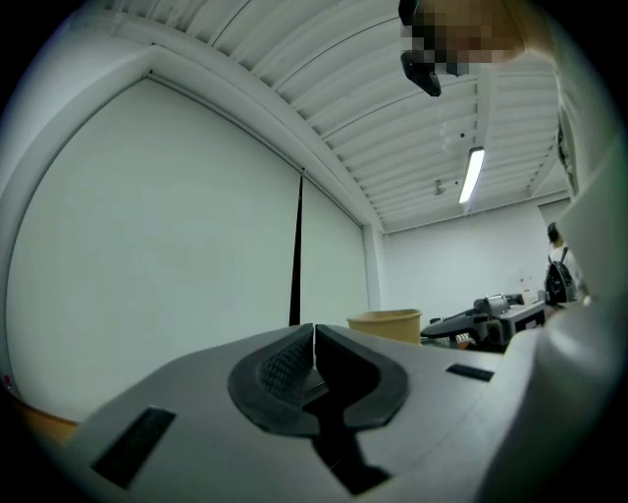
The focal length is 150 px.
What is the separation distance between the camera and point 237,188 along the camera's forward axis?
944mm

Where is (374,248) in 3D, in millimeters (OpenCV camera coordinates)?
(1148, -67, 2741)

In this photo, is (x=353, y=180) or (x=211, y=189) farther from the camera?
(x=353, y=180)

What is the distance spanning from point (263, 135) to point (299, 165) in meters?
0.513

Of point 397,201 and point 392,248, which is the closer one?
point 397,201

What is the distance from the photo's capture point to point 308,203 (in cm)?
158.3

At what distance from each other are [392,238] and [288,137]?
3350mm

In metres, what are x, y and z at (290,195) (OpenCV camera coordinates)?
(-0.235, -0.558, 1.400)

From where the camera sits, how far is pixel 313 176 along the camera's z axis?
1.713 meters

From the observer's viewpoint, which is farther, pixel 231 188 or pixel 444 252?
pixel 444 252

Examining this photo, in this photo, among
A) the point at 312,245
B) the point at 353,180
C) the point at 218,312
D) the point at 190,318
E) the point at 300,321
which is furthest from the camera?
the point at 353,180

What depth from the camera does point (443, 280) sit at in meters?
2.714

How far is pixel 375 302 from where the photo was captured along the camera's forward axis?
8.177 ft

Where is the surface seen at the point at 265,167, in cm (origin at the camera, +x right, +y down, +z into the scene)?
(-43.8, -74.8, 118.0)

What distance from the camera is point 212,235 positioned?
0.768 meters

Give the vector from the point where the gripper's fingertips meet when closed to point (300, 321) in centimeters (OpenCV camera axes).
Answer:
(-12.5, 53.3, 105.5)

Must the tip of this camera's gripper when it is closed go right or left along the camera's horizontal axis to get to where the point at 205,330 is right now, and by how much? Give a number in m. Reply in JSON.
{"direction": "left", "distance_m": 0.595}

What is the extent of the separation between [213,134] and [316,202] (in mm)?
1238

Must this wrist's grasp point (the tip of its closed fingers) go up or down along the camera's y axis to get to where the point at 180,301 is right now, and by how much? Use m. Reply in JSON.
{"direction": "down", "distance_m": 0.194}

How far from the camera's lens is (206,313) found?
0.662 m

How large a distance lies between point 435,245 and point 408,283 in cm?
112.9

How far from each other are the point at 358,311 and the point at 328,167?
6.850 feet

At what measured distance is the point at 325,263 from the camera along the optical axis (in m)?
1.623

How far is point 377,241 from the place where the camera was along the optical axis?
9.808ft

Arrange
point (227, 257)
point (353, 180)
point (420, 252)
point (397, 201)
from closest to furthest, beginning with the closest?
point (227, 257), point (353, 180), point (397, 201), point (420, 252)

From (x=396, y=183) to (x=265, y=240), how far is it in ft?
7.705

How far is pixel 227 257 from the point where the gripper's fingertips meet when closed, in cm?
89.4
